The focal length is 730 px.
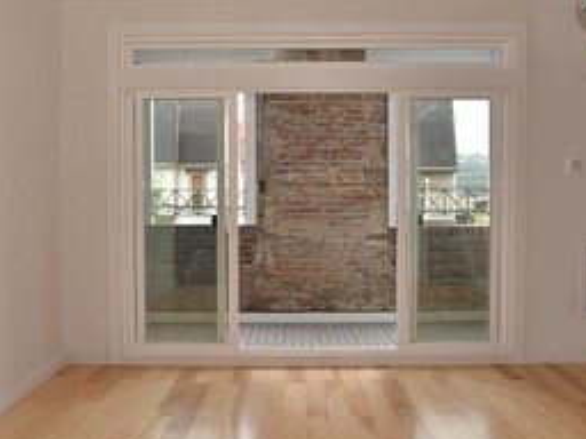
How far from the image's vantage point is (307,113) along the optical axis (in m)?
7.37

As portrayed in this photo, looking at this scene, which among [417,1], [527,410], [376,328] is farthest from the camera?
[376,328]

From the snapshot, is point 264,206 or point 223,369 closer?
point 223,369

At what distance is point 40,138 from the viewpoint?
4795 millimetres

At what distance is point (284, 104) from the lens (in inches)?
290

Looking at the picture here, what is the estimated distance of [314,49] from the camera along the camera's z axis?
5.27 metres

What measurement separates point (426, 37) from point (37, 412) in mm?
3498

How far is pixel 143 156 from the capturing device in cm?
530

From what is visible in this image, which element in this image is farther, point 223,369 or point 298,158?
point 298,158

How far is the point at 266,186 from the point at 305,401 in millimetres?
3470

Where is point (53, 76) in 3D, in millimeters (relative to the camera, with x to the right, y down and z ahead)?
(-1648, -987, 5075)

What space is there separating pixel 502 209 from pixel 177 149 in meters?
2.37

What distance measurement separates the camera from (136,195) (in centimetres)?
528

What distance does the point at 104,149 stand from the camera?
206 inches

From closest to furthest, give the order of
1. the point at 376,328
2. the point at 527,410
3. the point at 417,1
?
the point at 527,410, the point at 417,1, the point at 376,328

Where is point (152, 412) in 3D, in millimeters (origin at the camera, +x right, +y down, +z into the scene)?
(-780, 1071, 4081)

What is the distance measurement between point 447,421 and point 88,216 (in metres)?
2.87

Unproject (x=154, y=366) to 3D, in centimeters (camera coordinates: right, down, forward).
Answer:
(-98, 104, 522)

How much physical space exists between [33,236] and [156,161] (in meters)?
1.07

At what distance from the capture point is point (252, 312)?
7472mm

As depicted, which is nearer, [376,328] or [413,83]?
[413,83]

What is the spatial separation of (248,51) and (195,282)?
5.63ft

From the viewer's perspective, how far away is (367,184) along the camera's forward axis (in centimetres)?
743
